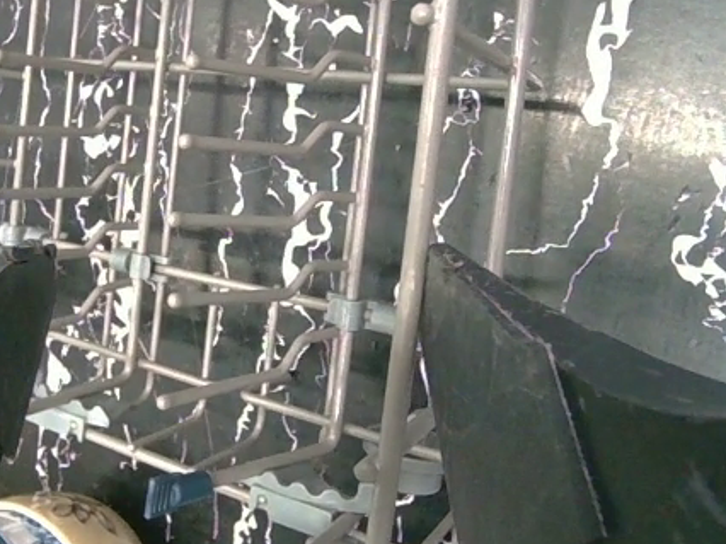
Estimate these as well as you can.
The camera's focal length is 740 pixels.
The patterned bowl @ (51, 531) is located 0.24 m from the end effector's fingertips.
